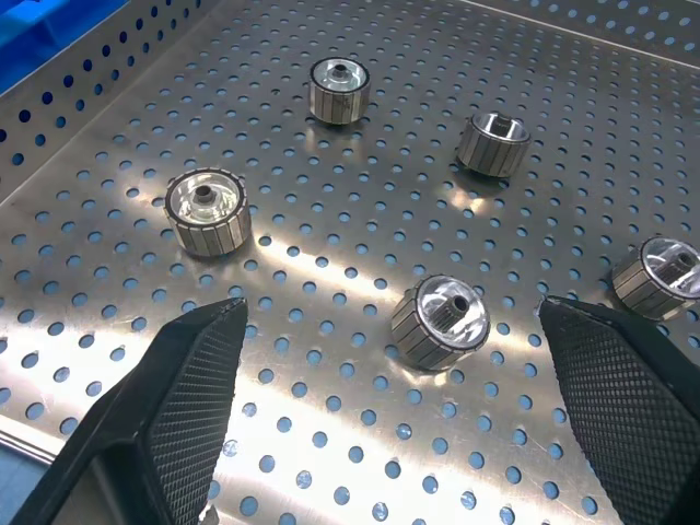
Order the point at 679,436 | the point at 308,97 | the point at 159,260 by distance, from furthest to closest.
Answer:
the point at 308,97, the point at 159,260, the point at 679,436

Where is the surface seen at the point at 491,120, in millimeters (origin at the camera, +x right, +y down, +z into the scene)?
(92, -86, 266)

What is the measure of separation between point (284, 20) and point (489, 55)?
0.549ft

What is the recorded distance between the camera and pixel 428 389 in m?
0.20

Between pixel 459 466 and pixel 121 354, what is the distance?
15.5 cm

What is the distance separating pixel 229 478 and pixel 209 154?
178mm

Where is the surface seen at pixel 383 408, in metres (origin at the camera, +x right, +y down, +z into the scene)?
(0.018, 0.066, 0.192)

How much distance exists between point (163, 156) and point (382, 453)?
0.667ft

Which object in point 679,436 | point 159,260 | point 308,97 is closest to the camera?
point 679,436

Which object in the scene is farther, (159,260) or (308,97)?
(308,97)

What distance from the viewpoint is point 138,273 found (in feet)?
0.70

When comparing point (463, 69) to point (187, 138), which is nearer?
point (187, 138)

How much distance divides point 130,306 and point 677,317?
11.25 inches

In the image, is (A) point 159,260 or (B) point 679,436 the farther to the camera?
(A) point 159,260

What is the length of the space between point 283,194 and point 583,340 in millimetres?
191

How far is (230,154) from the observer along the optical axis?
264 mm

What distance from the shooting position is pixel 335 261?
229mm

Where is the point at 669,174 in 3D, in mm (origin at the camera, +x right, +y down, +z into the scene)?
(230, -60, 301)

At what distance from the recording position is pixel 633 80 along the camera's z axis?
360 mm

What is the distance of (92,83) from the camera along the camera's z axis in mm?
255

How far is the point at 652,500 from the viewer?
6.5 centimetres

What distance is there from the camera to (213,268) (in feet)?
0.72

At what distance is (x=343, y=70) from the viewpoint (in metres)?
0.26
